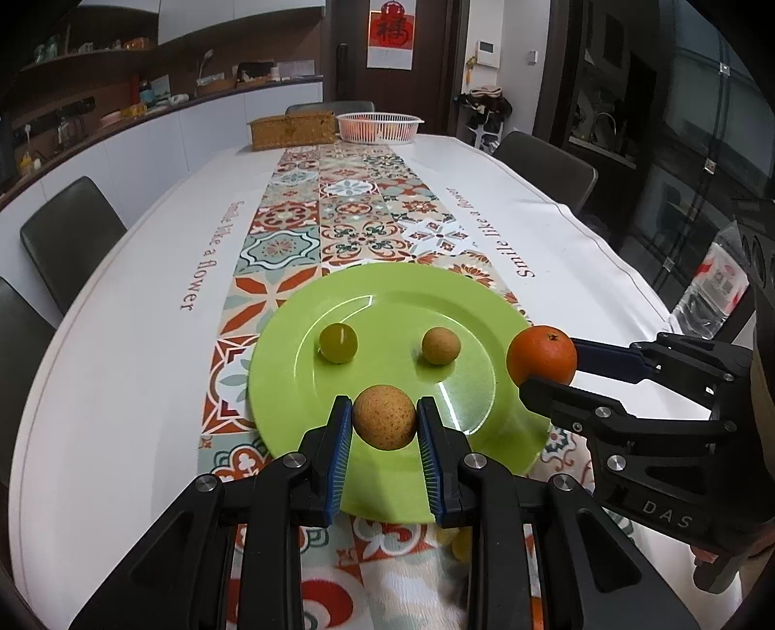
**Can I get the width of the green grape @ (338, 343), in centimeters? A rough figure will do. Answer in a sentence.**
The estimated width of the green grape @ (338, 343) is 3 cm.

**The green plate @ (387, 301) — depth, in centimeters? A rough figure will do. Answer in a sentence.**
In this image, the depth of the green plate @ (387, 301) is roughly 26 cm.

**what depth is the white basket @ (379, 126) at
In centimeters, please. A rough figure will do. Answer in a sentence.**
From where the picture was taken, the white basket @ (379, 126) is about 71 cm away.

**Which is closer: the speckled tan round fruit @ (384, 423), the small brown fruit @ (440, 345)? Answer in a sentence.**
In the comparison between the speckled tan round fruit @ (384, 423) and the small brown fruit @ (440, 345), the closer to the camera is the speckled tan round fruit.

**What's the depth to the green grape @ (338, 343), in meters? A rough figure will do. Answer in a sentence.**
Seen from the camera, the green grape @ (338, 343) lies at a depth of 0.20 m.

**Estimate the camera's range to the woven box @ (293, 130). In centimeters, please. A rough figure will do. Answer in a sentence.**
From the viewpoint of this photo, the woven box @ (293, 130) is 69 cm away.

